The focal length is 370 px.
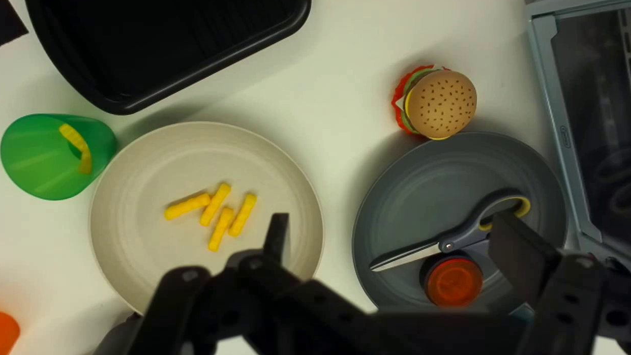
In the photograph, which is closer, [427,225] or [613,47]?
[613,47]

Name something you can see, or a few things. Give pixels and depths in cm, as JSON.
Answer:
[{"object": "green cup", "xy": [39, 159], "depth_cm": 35.5}, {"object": "cream plate", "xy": [157, 166], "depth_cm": 40.2}]

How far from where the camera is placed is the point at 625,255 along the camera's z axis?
385 mm

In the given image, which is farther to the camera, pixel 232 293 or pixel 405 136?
pixel 405 136

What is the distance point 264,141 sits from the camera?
0.382 metres

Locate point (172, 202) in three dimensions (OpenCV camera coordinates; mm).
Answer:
(-160, 28, 419)

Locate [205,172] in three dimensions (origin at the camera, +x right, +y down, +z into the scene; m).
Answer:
(-0.121, -0.006, 0.413)

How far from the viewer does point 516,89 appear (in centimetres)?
41.4

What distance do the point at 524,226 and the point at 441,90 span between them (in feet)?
0.784

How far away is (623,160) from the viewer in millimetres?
356

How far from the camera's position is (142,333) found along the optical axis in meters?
0.087

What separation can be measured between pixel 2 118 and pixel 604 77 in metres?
0.581

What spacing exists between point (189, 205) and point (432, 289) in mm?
300

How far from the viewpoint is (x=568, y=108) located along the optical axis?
0.376m

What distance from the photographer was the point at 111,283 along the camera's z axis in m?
0.402

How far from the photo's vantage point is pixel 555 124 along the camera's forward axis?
0.400 m

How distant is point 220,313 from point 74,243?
407mm

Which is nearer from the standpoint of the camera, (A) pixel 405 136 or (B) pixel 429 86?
(B) pixel 429 86
